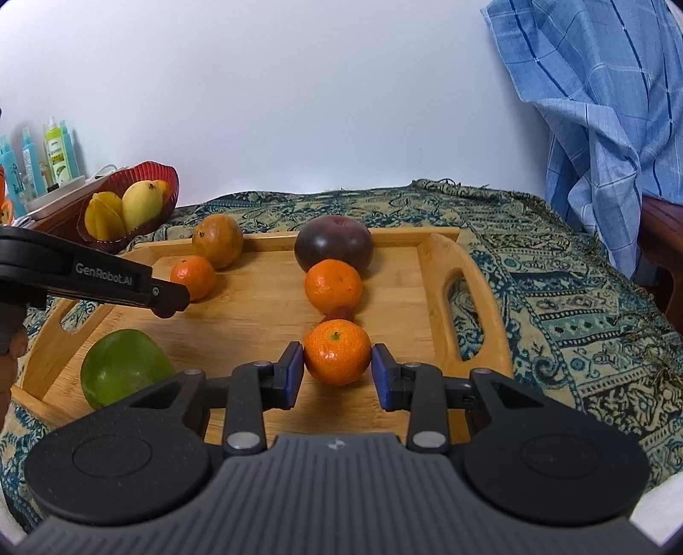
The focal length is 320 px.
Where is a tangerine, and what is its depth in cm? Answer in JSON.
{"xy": [337, 347], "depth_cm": 14.0}
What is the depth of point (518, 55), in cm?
43.5
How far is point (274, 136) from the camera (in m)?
0.616
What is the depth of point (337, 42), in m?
0.509
